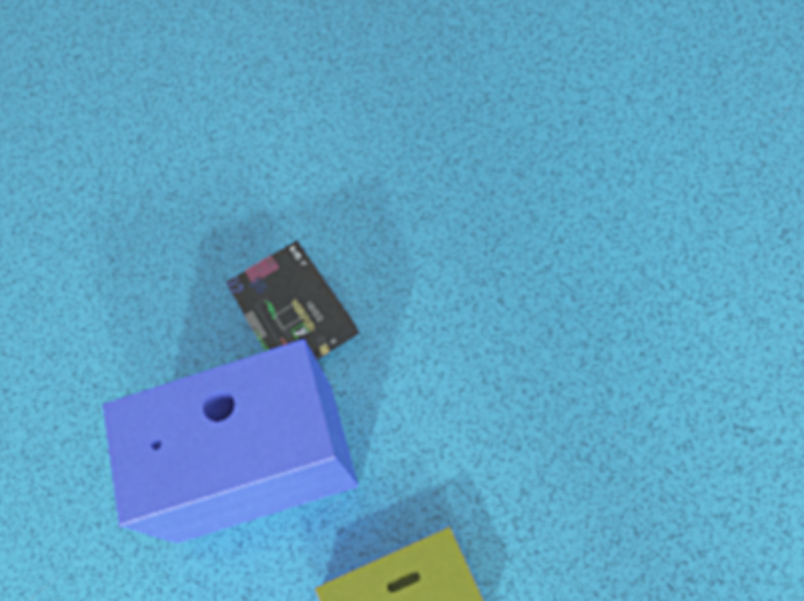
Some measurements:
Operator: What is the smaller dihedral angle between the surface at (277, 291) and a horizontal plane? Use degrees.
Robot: 9
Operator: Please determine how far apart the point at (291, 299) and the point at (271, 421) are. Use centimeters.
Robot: 11.4
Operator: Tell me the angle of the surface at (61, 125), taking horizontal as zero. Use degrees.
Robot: 0
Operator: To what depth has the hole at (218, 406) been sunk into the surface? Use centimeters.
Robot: 3.0
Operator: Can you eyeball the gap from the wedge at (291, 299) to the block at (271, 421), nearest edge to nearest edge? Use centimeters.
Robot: 1.2
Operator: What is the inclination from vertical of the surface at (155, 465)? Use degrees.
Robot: 90
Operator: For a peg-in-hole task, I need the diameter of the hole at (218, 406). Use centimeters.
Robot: 1.6
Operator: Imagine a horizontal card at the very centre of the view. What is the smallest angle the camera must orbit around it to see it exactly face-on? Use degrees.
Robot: 27
